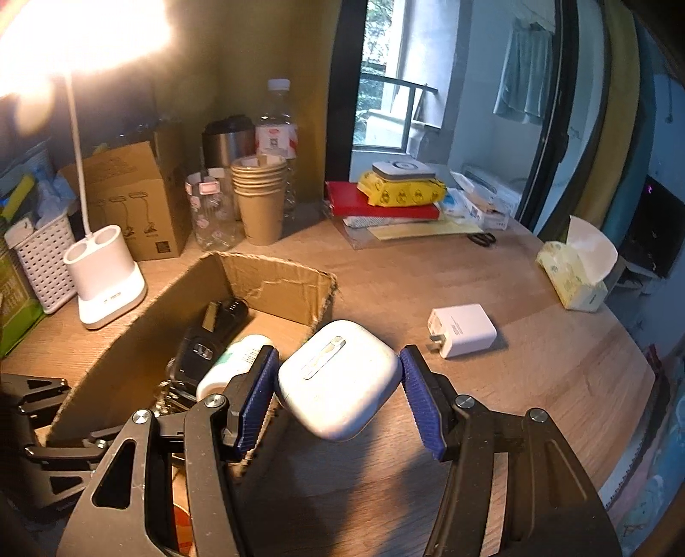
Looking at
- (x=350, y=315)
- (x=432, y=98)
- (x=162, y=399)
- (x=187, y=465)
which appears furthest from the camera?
(x=432, y=98)

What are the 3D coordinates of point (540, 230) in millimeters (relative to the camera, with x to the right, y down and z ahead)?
(861, -212, 869)

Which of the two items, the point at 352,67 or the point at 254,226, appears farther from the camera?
the point at 352,67

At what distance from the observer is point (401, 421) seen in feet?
0.596

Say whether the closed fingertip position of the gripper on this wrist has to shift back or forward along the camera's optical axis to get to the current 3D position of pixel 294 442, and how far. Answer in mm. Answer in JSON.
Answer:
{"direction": "forward", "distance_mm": 35}

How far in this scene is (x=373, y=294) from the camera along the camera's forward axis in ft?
0.964

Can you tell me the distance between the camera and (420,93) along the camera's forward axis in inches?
70.54

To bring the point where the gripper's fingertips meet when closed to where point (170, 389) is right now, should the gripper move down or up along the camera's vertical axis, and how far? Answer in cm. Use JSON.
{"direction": "down", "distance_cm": 3.2}

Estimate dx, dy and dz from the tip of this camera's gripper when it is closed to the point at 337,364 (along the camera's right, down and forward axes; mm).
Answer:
(-1, -3, -26)

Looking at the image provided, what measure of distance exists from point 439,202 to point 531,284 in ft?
0.697

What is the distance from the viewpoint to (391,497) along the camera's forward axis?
0.134m

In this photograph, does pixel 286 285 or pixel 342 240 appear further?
pixel 342 240

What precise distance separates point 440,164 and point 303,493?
7.787 ft

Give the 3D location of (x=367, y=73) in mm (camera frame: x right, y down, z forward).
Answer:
(245, -1712, 1697)

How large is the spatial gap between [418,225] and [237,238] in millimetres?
285

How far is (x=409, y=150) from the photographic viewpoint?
2022 mm

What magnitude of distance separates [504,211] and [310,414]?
49.9cm

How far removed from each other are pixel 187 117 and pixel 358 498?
0.494 metres

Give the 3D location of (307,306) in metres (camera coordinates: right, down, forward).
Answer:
(-0.027, 0.023, 0.229)

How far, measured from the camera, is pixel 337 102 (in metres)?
0.439

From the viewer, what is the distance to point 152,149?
0.690ft

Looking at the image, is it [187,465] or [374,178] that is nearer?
[187,465]

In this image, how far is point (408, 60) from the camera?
5.912 ft

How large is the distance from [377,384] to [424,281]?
241mm

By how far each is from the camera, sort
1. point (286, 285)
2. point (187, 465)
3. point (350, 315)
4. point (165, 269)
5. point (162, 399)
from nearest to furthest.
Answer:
point (187, 465) < point (162, 399) < point (286, 285) < point (350, 315) < point (165, 269)

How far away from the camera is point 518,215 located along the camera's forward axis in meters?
0.877

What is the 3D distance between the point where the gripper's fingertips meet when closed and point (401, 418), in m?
0.103
